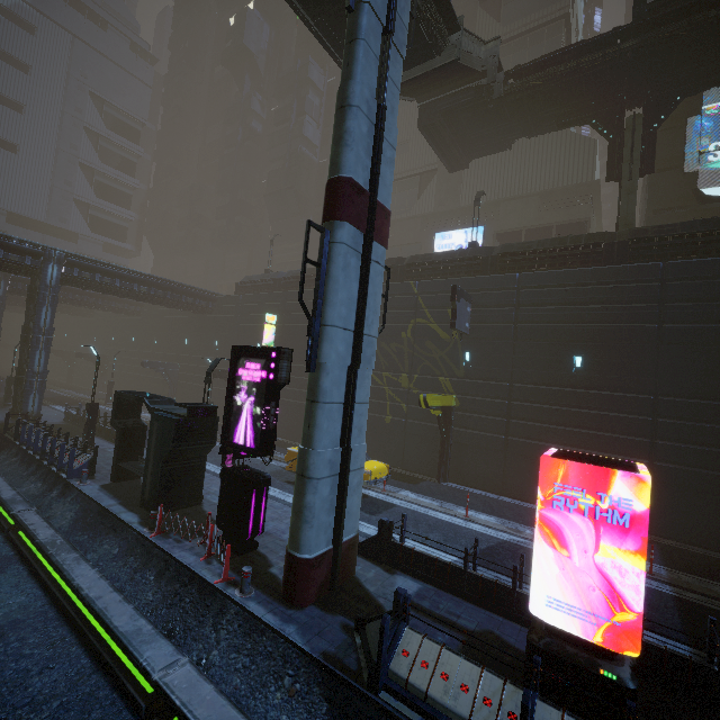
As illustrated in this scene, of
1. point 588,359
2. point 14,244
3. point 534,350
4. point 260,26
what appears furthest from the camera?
point 260,26

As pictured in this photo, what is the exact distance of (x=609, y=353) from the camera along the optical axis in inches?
668

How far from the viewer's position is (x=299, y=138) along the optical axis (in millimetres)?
48500

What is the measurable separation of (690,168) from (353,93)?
90.6ft

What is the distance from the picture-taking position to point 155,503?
12.4 meters

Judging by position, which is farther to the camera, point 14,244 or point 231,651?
point 14,244

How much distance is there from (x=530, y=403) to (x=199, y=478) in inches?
627

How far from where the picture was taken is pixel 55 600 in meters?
9.25

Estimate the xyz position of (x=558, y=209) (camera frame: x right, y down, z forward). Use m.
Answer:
(17.93, -13.56, 32.50)

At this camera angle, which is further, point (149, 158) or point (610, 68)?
point (149, 158)

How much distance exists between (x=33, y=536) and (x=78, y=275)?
21.8 m

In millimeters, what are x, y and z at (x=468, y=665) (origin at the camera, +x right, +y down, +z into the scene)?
(1869, 5260, 6199)

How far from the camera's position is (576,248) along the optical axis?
1859cm

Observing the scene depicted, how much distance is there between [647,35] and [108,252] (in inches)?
2991

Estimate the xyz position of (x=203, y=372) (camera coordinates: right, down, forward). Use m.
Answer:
(-15.48, 1.28, 35.50)

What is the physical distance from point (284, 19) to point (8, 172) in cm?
4818

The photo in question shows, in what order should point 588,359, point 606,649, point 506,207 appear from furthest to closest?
point 506,207, point 588,359, point 606,649

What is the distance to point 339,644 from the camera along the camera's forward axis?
24.1ft

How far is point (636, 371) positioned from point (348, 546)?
49.9 feet

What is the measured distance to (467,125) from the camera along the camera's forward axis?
2447cm

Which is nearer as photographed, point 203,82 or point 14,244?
point 14,244

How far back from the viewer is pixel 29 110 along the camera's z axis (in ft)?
174

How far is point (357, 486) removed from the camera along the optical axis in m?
9.66
